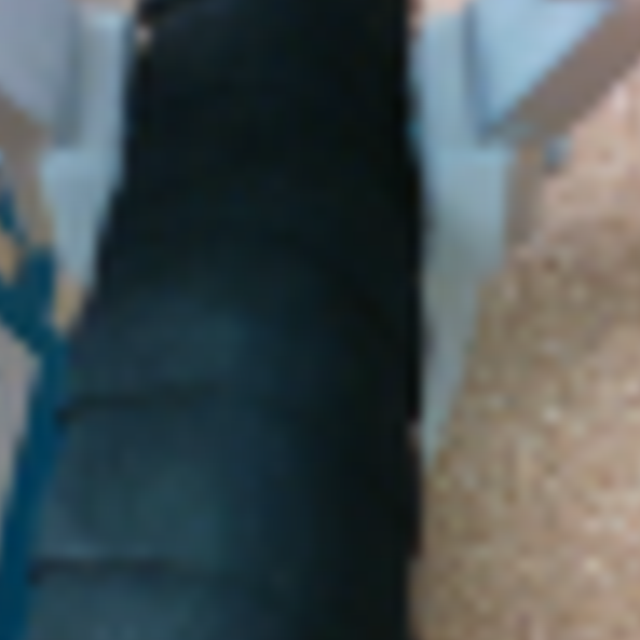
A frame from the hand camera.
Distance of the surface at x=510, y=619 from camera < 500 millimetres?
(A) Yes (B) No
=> A
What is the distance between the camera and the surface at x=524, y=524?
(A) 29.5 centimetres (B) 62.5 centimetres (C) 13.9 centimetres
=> A
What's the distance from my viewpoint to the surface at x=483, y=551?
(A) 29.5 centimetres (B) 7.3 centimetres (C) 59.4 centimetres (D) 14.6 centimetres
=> A
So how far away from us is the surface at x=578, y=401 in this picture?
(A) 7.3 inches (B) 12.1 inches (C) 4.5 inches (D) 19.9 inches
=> B
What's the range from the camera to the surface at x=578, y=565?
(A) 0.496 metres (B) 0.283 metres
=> B
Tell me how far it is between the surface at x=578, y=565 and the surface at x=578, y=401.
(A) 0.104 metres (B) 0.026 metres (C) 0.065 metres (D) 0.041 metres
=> D
